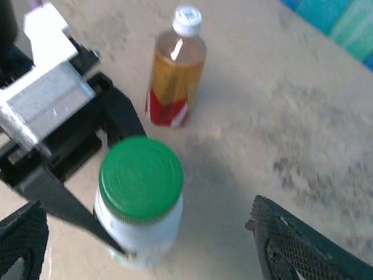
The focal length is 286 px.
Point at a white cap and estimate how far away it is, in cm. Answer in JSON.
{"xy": [187, 16], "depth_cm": 31.4}
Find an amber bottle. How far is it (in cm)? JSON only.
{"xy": [175, 83], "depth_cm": 36.0}
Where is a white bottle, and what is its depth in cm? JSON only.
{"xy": [136, 238], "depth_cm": 15.5}
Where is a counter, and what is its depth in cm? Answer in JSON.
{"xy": [290, 111], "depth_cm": 48.2}
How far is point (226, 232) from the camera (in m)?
0.364
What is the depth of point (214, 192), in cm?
39.4
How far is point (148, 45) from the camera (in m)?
0.550
